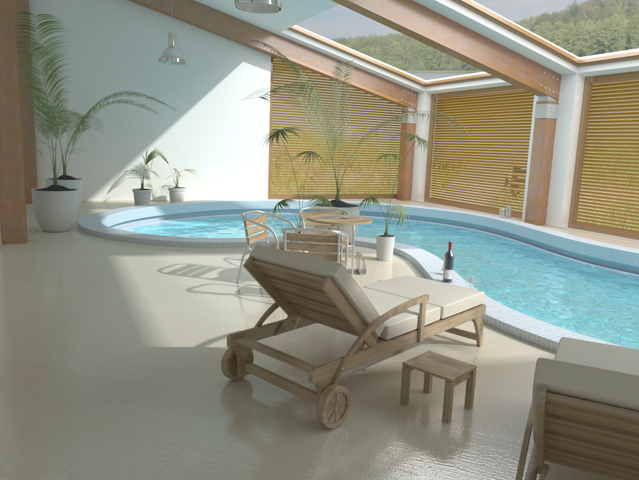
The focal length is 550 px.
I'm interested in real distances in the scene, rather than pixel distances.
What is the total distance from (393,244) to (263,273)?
4.16 meters

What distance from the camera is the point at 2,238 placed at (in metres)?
7.46

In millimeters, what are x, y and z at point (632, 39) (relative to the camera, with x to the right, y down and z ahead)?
(9384, -5997, 16593)

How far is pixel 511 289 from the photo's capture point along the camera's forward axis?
7116 mm

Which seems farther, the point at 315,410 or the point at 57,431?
the point at 315,410

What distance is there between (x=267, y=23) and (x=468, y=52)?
16.8 feet

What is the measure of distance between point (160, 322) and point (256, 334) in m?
1.39

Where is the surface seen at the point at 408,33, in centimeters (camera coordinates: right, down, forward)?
(156, -363, 974)

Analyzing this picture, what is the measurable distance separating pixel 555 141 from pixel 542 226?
1.76m

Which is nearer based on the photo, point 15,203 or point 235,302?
point 235,302

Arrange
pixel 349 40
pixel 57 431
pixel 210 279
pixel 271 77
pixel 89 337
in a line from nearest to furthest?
pixel 57 431, pixel 89 337, pixel 210 279, pixel 271 77, pixel 349 40

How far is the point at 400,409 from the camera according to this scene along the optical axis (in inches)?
125

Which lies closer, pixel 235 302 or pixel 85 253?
pixel 235 302

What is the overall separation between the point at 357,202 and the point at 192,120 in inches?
179

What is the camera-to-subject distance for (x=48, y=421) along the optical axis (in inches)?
114

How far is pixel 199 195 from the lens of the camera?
1381 centimetres

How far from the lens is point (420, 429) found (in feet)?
9.67

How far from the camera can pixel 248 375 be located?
3.55m

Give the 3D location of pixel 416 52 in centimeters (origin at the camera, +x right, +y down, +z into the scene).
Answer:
(355, -686, 2025)

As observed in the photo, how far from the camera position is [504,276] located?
785 centimetres

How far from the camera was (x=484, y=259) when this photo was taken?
903cm

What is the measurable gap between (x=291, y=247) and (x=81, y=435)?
2690mm

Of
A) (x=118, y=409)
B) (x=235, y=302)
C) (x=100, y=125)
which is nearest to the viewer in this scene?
(x=118, y=409)
